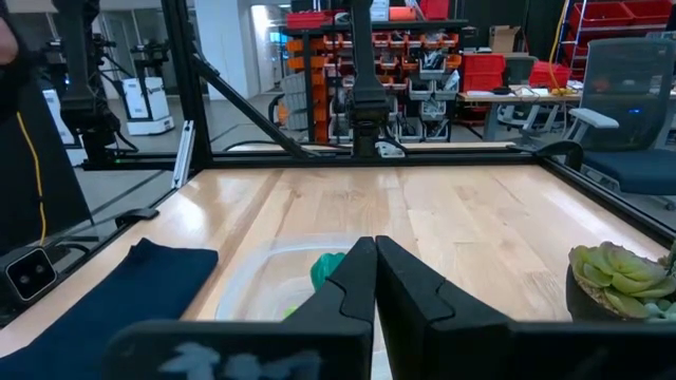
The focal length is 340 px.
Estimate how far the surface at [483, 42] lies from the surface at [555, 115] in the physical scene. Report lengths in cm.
approximately 153.6 cm
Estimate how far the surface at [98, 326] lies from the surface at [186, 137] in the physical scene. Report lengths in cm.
approximately 44.6 cm
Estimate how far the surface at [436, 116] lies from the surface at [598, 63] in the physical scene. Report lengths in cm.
approximately 92.8 cm
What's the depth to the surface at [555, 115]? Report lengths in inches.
approximately 115.3 in
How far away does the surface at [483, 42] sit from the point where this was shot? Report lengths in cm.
approximately 398.6 cm
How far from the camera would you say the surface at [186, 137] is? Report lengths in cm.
approximately 67.9 cm
